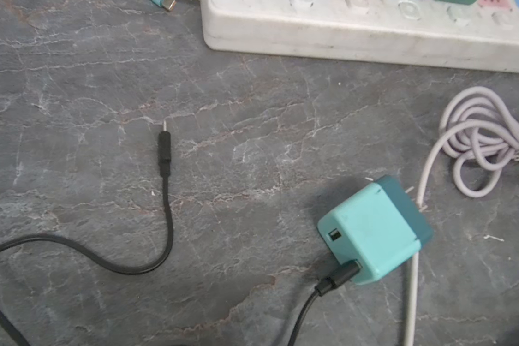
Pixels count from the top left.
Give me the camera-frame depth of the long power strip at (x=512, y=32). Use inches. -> 9.3 in
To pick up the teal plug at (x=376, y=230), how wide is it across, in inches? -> 1.9 in
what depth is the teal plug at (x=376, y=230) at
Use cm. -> 16.0 cm
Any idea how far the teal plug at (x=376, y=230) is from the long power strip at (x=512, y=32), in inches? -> 8.2 in
